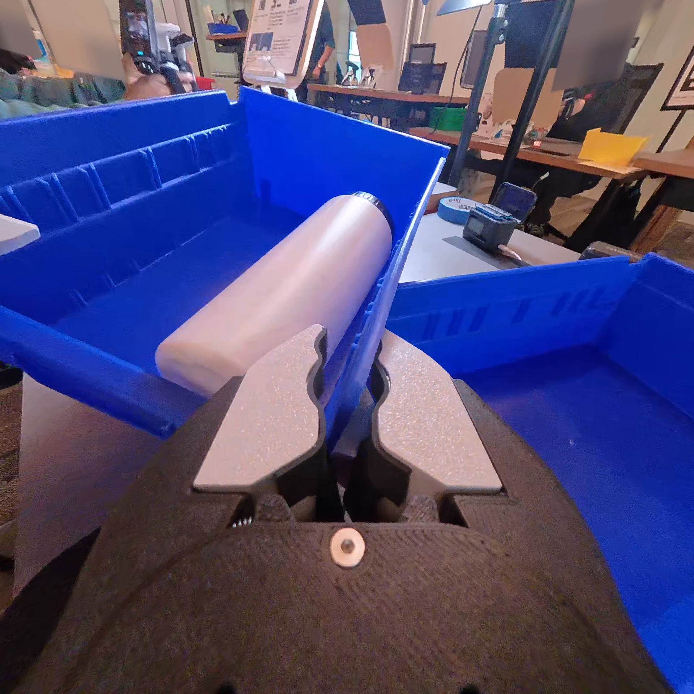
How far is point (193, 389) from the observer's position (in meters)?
0.131

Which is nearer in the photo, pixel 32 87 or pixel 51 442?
pixel 51 442

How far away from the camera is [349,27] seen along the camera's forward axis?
3663 mm

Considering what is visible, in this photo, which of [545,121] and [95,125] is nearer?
[95,125]

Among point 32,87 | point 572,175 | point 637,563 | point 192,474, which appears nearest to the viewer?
point 192,474

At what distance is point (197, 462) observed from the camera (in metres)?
0.068

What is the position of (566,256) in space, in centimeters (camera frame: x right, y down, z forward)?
(38.7, -16.0, 51.3)

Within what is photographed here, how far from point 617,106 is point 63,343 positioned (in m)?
2.754

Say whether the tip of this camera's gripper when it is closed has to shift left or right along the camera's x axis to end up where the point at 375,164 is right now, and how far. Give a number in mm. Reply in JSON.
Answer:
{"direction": "right", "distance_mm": 29}

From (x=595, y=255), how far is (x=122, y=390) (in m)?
0.514

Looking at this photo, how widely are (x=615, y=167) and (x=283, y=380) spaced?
179.2cm

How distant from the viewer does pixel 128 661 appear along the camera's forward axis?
0.126ft

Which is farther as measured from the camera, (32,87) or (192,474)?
(32,87)

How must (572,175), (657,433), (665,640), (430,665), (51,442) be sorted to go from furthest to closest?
(572,175)
(657,433)
(51,442)
(665,640)
(430,665)

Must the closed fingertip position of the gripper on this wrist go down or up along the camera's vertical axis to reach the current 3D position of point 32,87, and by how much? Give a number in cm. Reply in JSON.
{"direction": "up", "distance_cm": 37.8}

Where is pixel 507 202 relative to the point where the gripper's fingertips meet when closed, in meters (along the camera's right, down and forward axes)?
(0.280, -0.242, 0.359)

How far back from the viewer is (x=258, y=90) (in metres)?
0.274

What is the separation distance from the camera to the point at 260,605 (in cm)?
4.3

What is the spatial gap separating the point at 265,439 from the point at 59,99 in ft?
2.180

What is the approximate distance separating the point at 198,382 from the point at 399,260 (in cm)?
11.0

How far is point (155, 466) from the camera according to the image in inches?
2.64

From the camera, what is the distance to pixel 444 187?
660 millimetres

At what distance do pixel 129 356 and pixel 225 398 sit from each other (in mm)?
145

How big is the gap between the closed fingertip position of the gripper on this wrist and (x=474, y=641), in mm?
117

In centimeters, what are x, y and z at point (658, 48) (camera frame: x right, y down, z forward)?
(363.2, -348.0, 339.6)

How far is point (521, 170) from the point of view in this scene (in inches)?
59.51

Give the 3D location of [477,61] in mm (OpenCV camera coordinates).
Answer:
(987, -2159, 2206)
